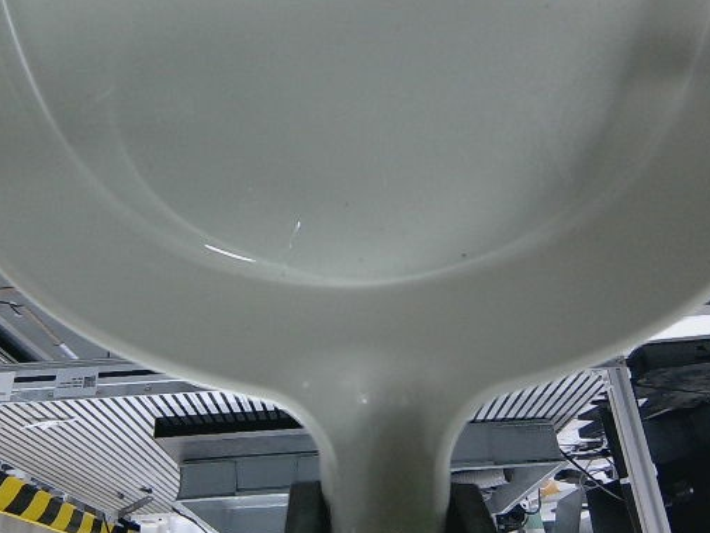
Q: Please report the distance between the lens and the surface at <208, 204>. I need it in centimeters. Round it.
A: Somewhere near 22 cm.
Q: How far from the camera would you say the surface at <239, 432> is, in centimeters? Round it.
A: Maybe 115 cm.
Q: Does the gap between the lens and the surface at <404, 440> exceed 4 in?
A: Yes
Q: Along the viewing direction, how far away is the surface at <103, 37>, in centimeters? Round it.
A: The depth is 21 cm.
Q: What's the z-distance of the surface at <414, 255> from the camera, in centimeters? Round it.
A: 22 cm.
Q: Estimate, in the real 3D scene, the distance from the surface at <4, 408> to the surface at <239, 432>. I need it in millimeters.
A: Estimated: 388 mm.
